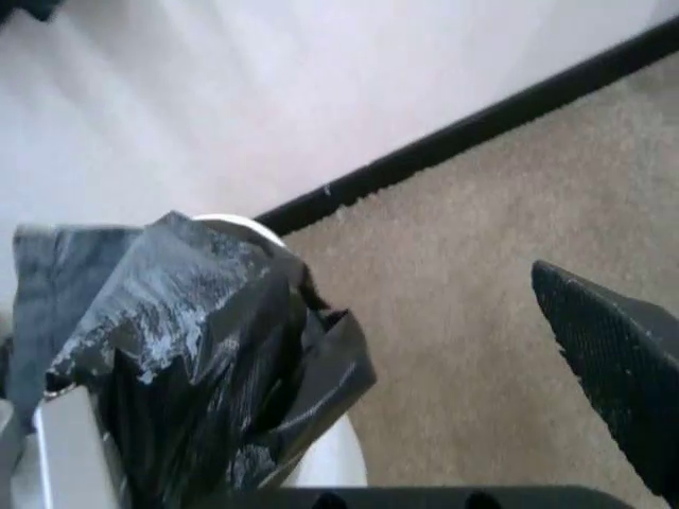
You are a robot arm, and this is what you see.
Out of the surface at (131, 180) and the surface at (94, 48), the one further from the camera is the surface at (131, 180).
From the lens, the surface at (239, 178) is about 54.6 centimetres away.
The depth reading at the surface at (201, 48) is 42.6 centimetres.
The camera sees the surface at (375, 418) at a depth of 46.4 centimetres.
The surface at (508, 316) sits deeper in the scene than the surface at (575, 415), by 7.1 centimetres.
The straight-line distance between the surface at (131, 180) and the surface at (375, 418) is 44.2 centimetres.
